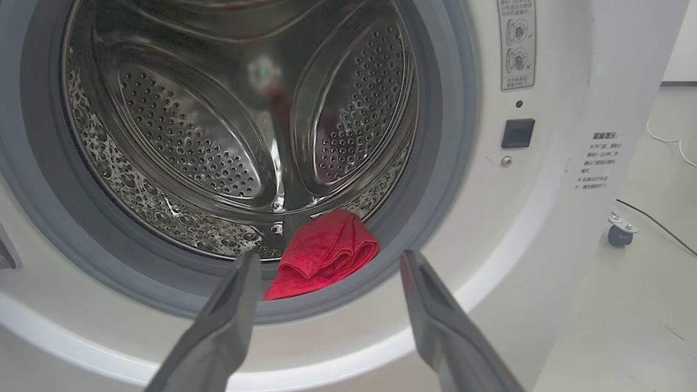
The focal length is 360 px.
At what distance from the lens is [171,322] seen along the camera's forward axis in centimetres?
29.0

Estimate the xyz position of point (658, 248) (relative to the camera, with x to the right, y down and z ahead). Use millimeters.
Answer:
(811, 137, 949)

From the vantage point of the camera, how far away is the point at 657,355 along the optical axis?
0.685 metres

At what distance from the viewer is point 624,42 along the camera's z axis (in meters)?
0.231

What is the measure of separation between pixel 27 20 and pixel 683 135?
228.3 centimetres

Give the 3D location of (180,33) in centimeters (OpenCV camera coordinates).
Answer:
(-22.6, -22.0, 48.0)

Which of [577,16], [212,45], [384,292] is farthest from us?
[212,45]

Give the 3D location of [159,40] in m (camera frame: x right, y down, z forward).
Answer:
(-0.257, -0.213, 0.483)

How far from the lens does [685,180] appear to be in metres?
1.285

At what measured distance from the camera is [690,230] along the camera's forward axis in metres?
1.010

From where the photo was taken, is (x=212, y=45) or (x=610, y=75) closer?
(x=610, y=75)

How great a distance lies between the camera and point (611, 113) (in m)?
0.252

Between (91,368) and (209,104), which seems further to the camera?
(209,104)

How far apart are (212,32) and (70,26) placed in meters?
0.261

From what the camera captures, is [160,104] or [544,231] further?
[160,104]

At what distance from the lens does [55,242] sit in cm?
23.8

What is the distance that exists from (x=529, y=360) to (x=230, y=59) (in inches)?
20.68

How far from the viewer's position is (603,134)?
259mm

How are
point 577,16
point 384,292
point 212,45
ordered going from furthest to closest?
point 212,45 → point 384,292 → point 577,16

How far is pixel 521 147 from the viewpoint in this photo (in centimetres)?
26.9

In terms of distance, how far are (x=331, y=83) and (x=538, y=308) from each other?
405 mm

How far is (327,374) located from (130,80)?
18.82 inches

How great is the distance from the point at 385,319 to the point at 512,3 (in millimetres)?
255
